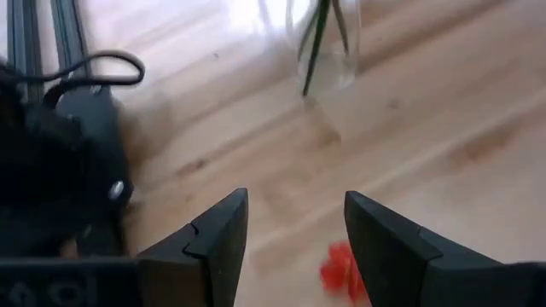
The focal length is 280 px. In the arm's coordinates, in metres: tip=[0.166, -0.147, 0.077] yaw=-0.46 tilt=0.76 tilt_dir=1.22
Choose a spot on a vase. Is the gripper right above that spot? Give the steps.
Vase: pixel (325, 75)
Going straight down, the gripper lands at: (304, 233)
Offset right in the image ≈ 0.025 m
Offset up in the image ≈ 0.133 m
Image right, in the arm's axes = (cos(yaw), sin(yaw)) = (cos(-0.46), sin(-0.46)) = (0.896, -0.444)
Image up, in the arm's axes = (-sin(yaw), cos(yaw)) = (0.444, 0.896)
Move = offset right × image right + offset up × image up = 0.025 × (0.896, -0.444) + 0.133 × (0.444, 0.896) = (0.081, 0.108) m
New position = tip + move = (0.166, -0.147) + (0.081, 0.108) = (0.247, -0.039) m
Length of the move = √(0.081² + 0.108²) = 0.135 m
Lined up (within 0.02 m)? 0.135 ≥ 0.02, so no
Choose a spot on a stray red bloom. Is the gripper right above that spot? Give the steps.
Stray red bloom: pixel (339, 274)
Going straight down, the gripper lands at: (304, 233)
Offset right in the image ≈ 0.021 m
Offset up in the image ≈ -0.026 m
Image right, in the arm's axes = (cos(yaw), sin(yaw)) = (cos(-0.46), sin(-0.46)) = (0.896, -0.444)
Image up, in the arm's axes = (-sin(yaw), cos(yaw)) = (0.444, 0.896)
Move = offset right × image right + offset up × image up = 0.021 × (0.896, -0.444) + (-0.026) × (0.444, 0.896) = (0.007, -0.033) m
New position = tip + move = (0.166, -0.147) + (0.007, -0.033) = (0.173, -0.180) m
Length of the move = √(0.007² + (-0.033)²) = 0.034 m
Lined up (within 0.02 m)? 0.034 ≥ 0.02, so no
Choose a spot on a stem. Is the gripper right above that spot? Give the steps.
Stem: pixel (308, 82)
Going straight down, the gripper lands at: (304, 233)
Offset right in the image ≈ 0.010 m
Offset up in the image ≈ 0.127 m
Image right, in the arm's axes = (cos(yaw), sin(yaw)) = (cos(-0.46), sin(-0.46)) = (0.896, -0.444)
Image up, in the arm's axes = (-sin(yaw), cos(yaw)) = (0.444, 0.896)
Move = offset right × image right + offset up × image up = 0.010 × (0.896, -0.444) + 0.127 × (0.444, 0.896) = (0.065, 0.109) m
New position = tip + move = (0.166, -0.147) + (0.065, 0.109) = (0.231, -0.038) m
Length of the move = √(0.065² + 0.109²) = 0.127 m
Lined up (within 0.02 m)? 0.127 ≥ 0.02, so no
